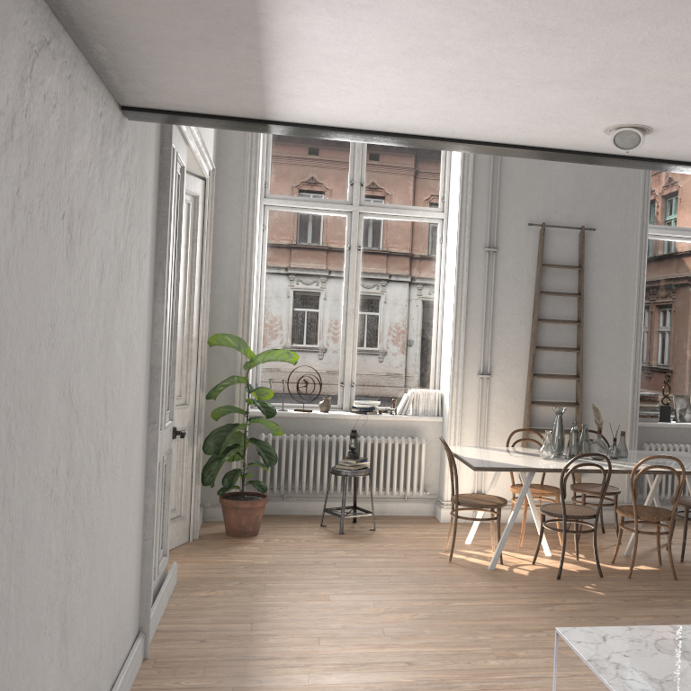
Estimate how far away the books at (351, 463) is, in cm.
693.4
